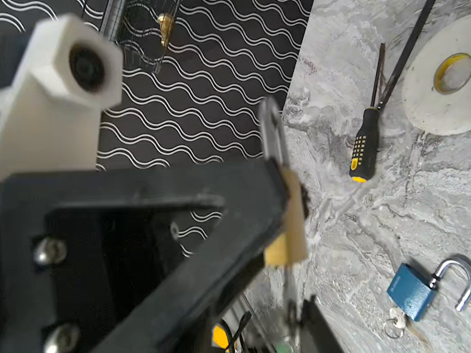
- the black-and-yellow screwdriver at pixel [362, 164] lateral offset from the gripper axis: right by 14 cm
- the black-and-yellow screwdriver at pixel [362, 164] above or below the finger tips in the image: above
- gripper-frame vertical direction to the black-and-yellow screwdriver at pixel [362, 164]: down
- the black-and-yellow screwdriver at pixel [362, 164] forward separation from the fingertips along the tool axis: 26 cm
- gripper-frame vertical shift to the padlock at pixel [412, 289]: down by 15 cm
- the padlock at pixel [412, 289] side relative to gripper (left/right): right
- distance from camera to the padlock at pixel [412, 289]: 28 cm
